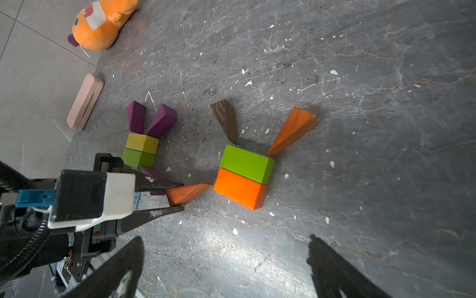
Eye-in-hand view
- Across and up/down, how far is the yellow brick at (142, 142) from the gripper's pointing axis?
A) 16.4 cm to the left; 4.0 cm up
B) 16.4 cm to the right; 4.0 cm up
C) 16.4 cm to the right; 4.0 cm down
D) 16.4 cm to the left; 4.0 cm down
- D
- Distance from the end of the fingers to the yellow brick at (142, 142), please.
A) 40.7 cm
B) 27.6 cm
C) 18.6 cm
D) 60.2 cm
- B
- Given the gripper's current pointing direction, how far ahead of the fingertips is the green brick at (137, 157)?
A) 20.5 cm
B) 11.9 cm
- A
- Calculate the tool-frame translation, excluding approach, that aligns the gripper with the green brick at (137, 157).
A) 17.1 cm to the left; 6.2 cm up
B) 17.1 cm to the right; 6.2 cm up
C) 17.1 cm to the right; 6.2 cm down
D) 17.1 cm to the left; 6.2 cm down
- D
